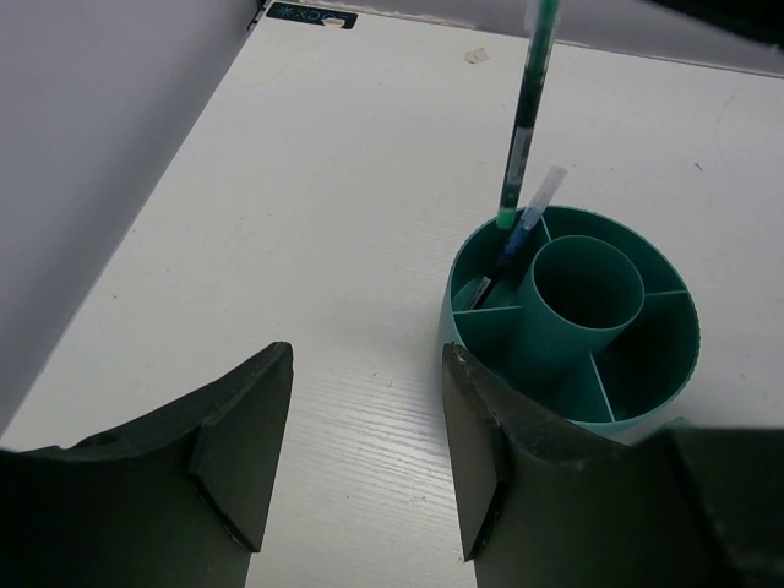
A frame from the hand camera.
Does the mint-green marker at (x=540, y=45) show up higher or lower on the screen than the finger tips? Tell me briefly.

The mint-green marker at (x=540, y=45) is higher in the photo.

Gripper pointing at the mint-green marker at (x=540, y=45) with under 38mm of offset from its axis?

no

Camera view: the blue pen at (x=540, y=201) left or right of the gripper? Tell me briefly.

Right, that's it.

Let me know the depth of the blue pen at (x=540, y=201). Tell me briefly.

305mm, roughly.

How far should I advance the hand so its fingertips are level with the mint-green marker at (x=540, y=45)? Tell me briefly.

The mint-green marker at (x=540, y=45): 123mm.

